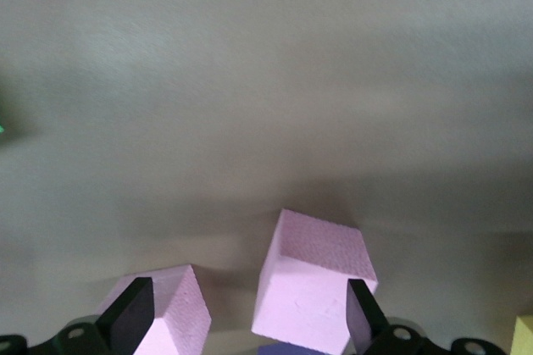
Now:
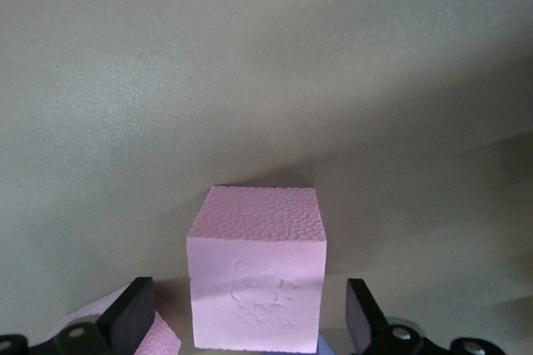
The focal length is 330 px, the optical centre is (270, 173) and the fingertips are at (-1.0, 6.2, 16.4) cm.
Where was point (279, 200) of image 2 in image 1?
[336, 235]
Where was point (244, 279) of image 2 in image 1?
[308, 292]
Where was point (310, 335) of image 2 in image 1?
[340, 343]
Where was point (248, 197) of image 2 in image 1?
[313, 227]
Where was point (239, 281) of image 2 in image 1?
[304, 293]
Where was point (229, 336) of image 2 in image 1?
[280, 330]
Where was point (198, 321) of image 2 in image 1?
[263, 314]
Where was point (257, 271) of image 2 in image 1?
[320, 289]
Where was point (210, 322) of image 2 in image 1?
[271, 316]
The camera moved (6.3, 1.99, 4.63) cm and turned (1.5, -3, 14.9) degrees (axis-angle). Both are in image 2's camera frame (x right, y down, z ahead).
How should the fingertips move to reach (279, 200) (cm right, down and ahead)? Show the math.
In image 1: (336, 235)
Lens distortion: small
Corrected for the turn = (336, 235) rotated by (-1.5, 3, -14.9) degrees = (370, 223)
Parallax in x = 370 - 279 = 91 px
Pixels from centre = 370 - 270 = 100 px
Depth = (focal length · move right - pixels from centre · move ahead) / parallax = (330 · 6.3 - 100 · 4.63) / 91 = (2079 - 463) / 91 = 1616 / 91 = 17.8 cm
Right of the camera = (x - centre x) · depth / focal length = (279 - 270) · 17.8 / 330 = 0.5 cm
Down from the camera = (y - centre y) · depth / focal length = (200 - 173) · 17.8 / 330 = 1.5 cm
From the fingertips = (right, down, depth) - fingertips = (0.5, 1.5, 17.8) - (-1.0, 6.2, 16.4) = (1.5, -4.7, 1.4) cm
Would closing now pinch that exact spot? no
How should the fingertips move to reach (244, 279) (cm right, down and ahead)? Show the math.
In image 1: (308, 292)
Lens distortion: small
Corrected for the turn = (308, 292) rotated by (-1.5, 3, -14.9) degrees = (357, 287)
Parallax in x = 357 - 244 = 113 px
Pixels from centre = 357 - 270 = 87 px
Depth = (focal length · move right - pixels from centre · move ahead) / parallax = (330 · 6.3 - 87 · 4.63) / 113 = (2079 - 402.81) / 113 = 1676.19 / 113 = 14.8 cm
Right of the camera = (x - centre x) · depth / focal length = (244 - 270) · 14.8 / 330 = -1.2 cm
Down from the camera = (y - centre y) · depth / focal length = (279 - 173) · 14.8 / 330 = 4.8 cm
From the fingertips = (right, down, depth) - fingertips = (-1.2, 4.8, 14.8) - (-1.0, 6.2, 16.4) = (-0.2, -1.4, -1.6) cm
Would closing now pinch that exact spot? maybe
